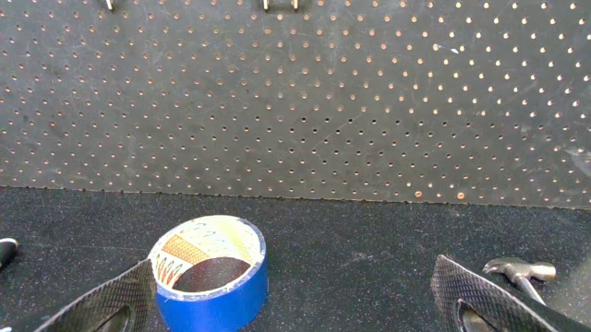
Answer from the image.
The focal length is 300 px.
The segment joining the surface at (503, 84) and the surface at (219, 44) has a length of 11.8 inches.
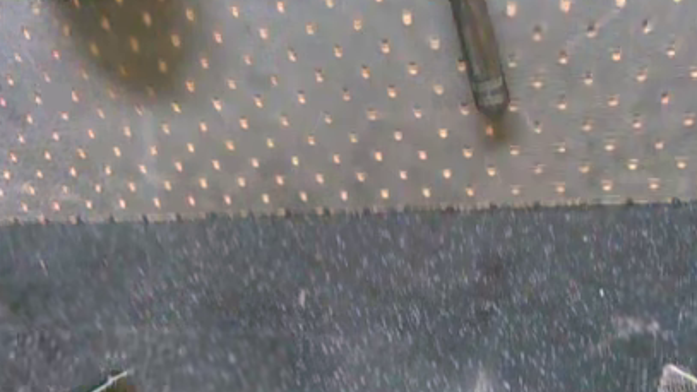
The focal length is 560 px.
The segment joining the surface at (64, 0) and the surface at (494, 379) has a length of 12.1 inches.
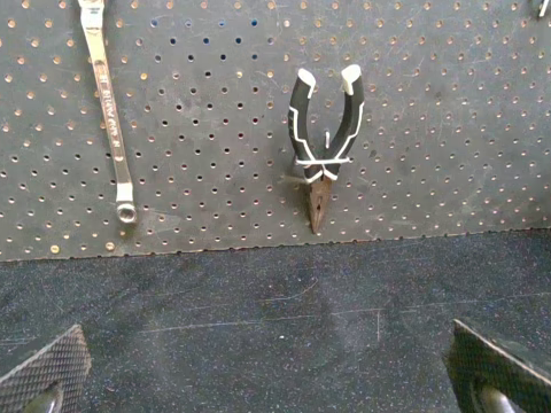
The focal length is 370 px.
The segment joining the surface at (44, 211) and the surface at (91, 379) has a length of 6.5 inches.
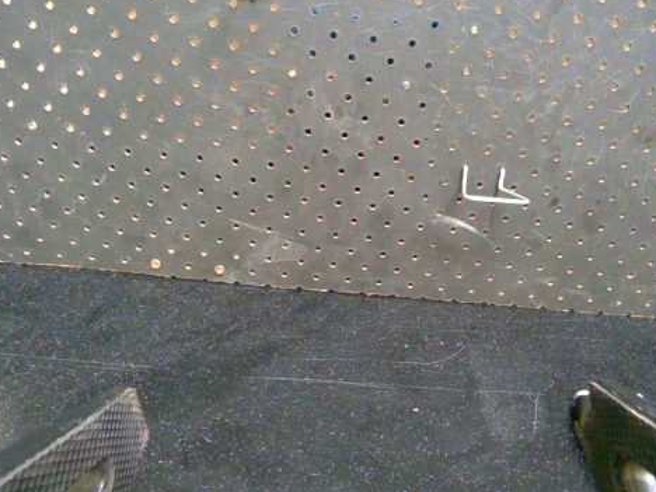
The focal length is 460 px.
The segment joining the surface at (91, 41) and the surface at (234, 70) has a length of 3.7 inches.
